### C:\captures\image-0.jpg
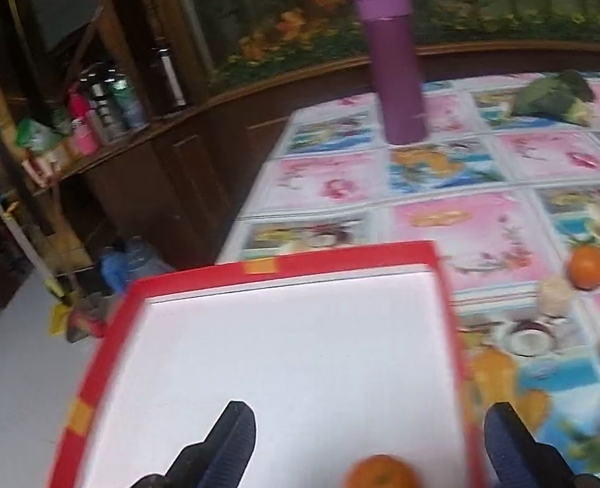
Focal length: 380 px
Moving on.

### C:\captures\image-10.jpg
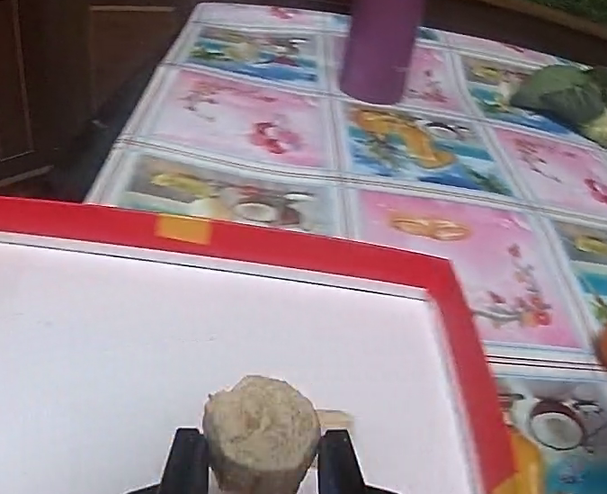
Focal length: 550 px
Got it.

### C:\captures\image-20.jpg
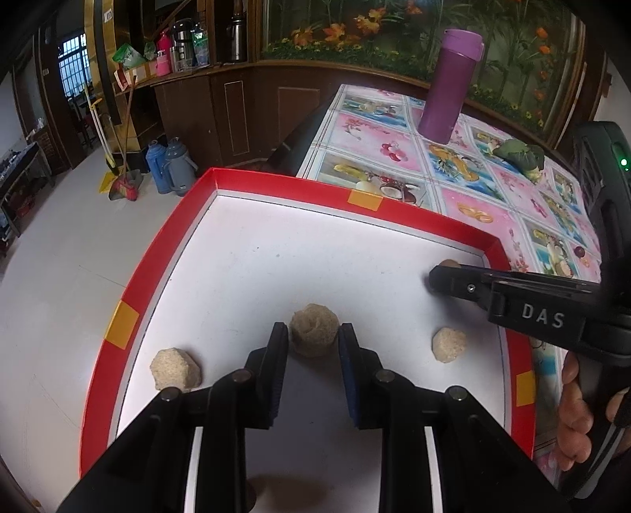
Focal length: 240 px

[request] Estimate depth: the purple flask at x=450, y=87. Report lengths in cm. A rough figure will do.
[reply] Looking through the camera, the purple flask at x=450, y=87 is about 26 centimetres away.
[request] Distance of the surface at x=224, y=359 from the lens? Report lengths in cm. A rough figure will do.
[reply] In camera coordinates, the surface at x=224, y=359 has a depth of 12 centimetres.
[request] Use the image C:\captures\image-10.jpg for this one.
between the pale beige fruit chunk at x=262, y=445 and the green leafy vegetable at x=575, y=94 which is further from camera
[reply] Seen from the camera, of the pale beige fruit chunk at x=262, y=445 and the green leafy vegetable at x=575, y=94 the further one is the green leafy vegetable.
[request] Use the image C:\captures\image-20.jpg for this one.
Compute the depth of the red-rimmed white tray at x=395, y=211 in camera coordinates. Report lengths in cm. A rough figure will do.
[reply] The estimated depth of the red-rimmed white tray at x=395, y=211 from the camera is 18 centimetres.
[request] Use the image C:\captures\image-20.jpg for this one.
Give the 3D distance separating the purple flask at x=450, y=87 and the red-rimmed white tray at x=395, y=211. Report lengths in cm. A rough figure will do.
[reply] As the crow flies, the purple flask at x=450, y=87 to the red-rimmed white tray at x=395, y=211 is 29 centimetres.
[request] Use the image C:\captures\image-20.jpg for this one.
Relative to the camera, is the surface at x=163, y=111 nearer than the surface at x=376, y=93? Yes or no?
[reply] no
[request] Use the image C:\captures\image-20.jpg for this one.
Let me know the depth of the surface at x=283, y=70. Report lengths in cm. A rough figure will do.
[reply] The surface at x=283, y=70 appears at a camera distance of 94 centimetres.
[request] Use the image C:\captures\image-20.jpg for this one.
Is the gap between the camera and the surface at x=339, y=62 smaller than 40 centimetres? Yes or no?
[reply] no
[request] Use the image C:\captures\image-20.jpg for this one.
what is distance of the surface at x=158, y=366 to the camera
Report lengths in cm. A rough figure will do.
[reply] The depth at the surface at x=158, y=366 is 10 centimetres.
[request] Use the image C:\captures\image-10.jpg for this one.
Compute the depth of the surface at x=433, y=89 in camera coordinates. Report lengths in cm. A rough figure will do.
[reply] Looking through the camera, the surface at x=433, y=89 is about 55 centimetres away.
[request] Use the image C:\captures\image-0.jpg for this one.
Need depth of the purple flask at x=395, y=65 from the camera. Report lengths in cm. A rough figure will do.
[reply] The distance from the camera to the purple flask at x=395, y=65 comes out to 43 centimetres.
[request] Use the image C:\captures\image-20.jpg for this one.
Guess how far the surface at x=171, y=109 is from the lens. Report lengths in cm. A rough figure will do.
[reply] In camera coordinates, the surface at x=171, y=109 has a depth of 103 centimetres.
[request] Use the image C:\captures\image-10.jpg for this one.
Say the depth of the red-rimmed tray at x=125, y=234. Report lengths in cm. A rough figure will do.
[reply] The distance between the lens and the red-rimmed tray at x=125, y=234 is 26 centimetres.
